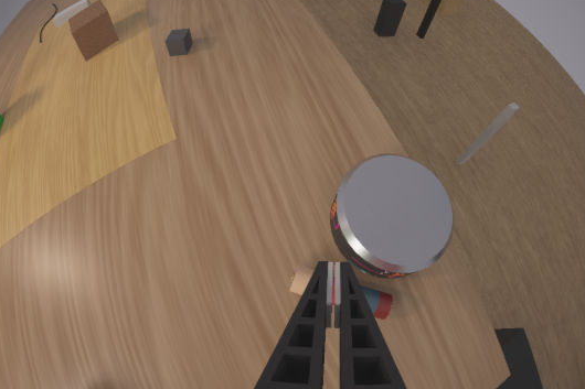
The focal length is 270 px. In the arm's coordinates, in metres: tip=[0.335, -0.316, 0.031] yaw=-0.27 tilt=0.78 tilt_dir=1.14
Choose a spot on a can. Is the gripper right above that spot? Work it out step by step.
Can: pixel (391, 216)
Where the gripper would land if it went straight down: (321, 283)
Error right in the picture ≈ 0.040 m
Error up in the picture ≈ 0.041 m
Picture right, in the arm's axes = (cos(yaw), sin(yaw)) = (cos(-0.27), sin(-0.27)) = (0.964, -0.267)
Picture up, in the arm's axes = (-sin(yaw), cos(yaw)) = (0.267, 0.964)
Move = error right × picture right + error up × picture up = 0.040 × (0.964, -0.267) + 0.041 × (0.267, 0.964) = (0.050, 0.029) m
Target = tip + move = (0.335, -0.316) + (0.050, 0.029) = (0.385, -0.287) m
Distance to move = √(0.050² + 0.029²) = 0.058 m
Lined up (within 0.02 m)? 0.058 ≥ 0.02, so no
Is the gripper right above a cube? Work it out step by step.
Cube: pixel (179, 42)
Where the gripper would land if it went straight down: (321, 283)
Error right in the picture ≈ -0.165 m
Error up in the picture ≈ 0.225 m
Picture right, in the arm's axes = (cos(yaw), sin(yaw)) = (cos(-0.27), sin(-0.27)) = (0.964, -0.267)
Picture up, in the arm's axes = (-sin(yaw), cos(yaw)) = (0.267, 0.964)
Move = error right × picture right + error up × picture up = -0.165 × (0.964, -0.267) + 0.225 × (0.267, 0.964) = (-0.099, 0.261) m
Target = tip + move = (0.335, -0.316) + (-0.099, 0.261) = (0.236, -0.055) m
Distance to move = √((-0.099)² + 0.261²) = 0.279 m
Lined up (within 0.02 m)? 0.279 ≥ 0.02, so no
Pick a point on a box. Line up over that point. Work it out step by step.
Box: pixel (93, 30)
Where the gripper would land if it went straight down: (321, 283)
Error right in the picture ≈ -0.310 m
Error up in the picture ≈ 0.254 m
Picture right, in the arm's axes = (cos(yaw), sin(yaw)) = (cos(-0.27), sin(-0.27)) = (0.964, -0.267)
Picture up, in the arm's axes = (-sin(yaw), cos(yaw)) = (0.267, 0.964)
Move = error right × picture right + error up × picture up = -0.310 × (0.964, -0.267) + 0.254 × (0.267, 0.964) = (-0.231, 0.328) m
Target = tip + move = (0.335, -0.316) + (-0.231, 0.328) = (0.104, 0.012) m
Distance to move = √((-0.231)² + 0.328²) = 0.401 m
Lined up before moving (within 0.02 m)? 0.401 ≥ 0.02, so no
